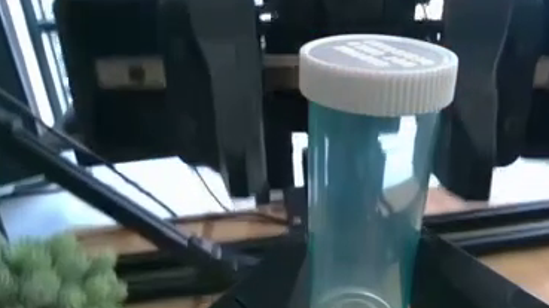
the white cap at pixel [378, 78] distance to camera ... 0.073 m
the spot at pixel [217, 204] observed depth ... 0.699 m
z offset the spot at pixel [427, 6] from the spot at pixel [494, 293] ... 0.092 m
